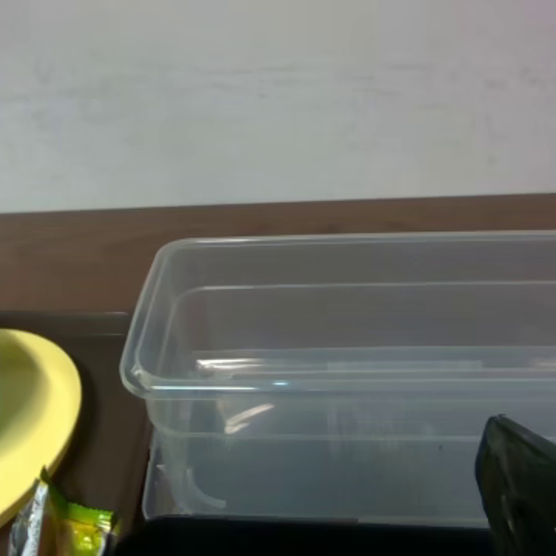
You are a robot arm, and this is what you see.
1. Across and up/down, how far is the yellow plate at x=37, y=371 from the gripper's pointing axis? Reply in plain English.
The gripper should go 13.1cm left and 13.4cm down.
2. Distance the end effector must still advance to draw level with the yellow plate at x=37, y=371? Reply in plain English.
21.7cm.
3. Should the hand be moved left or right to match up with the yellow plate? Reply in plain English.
From what I can see, left.
